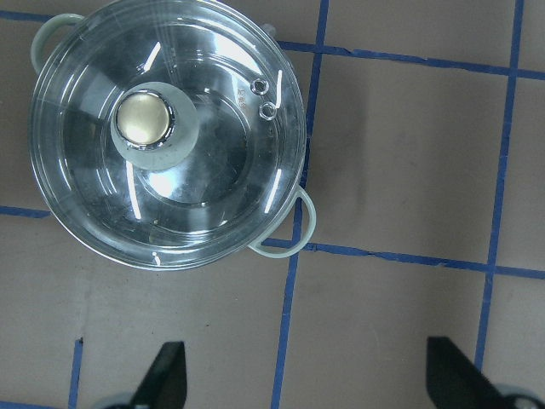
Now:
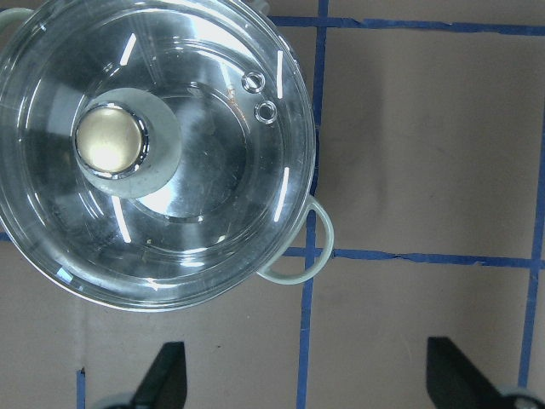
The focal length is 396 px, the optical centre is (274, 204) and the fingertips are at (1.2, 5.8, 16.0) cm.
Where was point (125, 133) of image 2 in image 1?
[157, 115]
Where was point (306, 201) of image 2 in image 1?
[295, 187]
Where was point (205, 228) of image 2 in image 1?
[207, 214]
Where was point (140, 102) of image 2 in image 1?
[169, 93]
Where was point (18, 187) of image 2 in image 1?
[53, 158]
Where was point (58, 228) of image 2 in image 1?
[82, 198]
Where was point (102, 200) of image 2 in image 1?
[117, 179]
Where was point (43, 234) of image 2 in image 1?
[72, 200]
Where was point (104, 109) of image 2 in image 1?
[142, 94]
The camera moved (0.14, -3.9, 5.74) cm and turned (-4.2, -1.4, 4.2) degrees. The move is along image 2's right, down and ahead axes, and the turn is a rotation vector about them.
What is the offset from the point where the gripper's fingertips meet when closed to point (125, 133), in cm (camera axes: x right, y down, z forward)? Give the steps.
In image 1: (157, 115)
Lens distortion: small
With the camera's turn undone = (157, 115) rotated by (4.2, 1.4, -4.2) degrees = (158, 93)
Parallax in y = 93 - 133 = -40 px
Pixels from centre = 93 - 204 = -111 px
Depth = (focal length * move down - pixels from centre * move ahead) / parallax = (396 * (-3.9) - (-111) * 5.74) / (-40) = (-1544.4 - (-637.14)) / (-40) = -907.26 / (-40) = 22.7 cm
Right of the camera = (x - centre x) * depth / focal length = (125 - 274) * 22.7 / 396 = -8.5 cm
Down from the camera = (y - centre y) * depth / focal length = (133 - 204) * 22.7 / 396 = -4.1 cm
Offset = (right, down, depth) - fingertips = (-8.5, -4.1, 22.7) - (1.2, 5.8, 16.0) = (-9.7, -9.9, 6.7) cm
Between the fingers? no
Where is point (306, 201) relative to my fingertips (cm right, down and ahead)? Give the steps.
In image 1: (295, 187)
Lens distortion: small
With the camera's turn undone = (295, 187) rotated by (4.2, 1.4, -4.2) degrees = (302, 156)
Parallax in y = 156 - 201 = -45 px
Pixels from centre = 156 - 204 = -48 px
Depth = (focal length * move down - pixels from centre * move ahead) / parallax = (396 * (-3.9) - (-48) * 5.74) / (-45) = (-1544.4 - (-275.52)) / (-45) = -1268.88 / (-45) = 28.2 cm
Right of the camera = (x - centre x) * depth / focal length = (306 - 274) * 28.2 / 396 = 2.3 cm
Down from the camera = (y - centre y) * depth / focal length = (201 - 204) * 28.2 / 396 = -0.2 cm
Offset = (right, down, depth) - fingertips = (2.3, -0.2, 28.2) - (1.2, 5.8, 16.0) = (1.1, -6.0, 12.2) cm
Between the fingers? no
